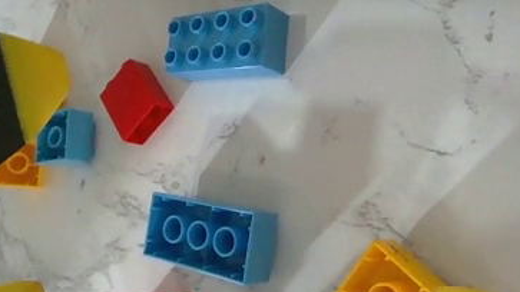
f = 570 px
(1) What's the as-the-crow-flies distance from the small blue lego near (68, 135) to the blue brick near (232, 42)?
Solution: 0.125 metres
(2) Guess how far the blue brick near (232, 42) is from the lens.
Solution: 0.278 metres
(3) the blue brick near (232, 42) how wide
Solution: 0.034 metres
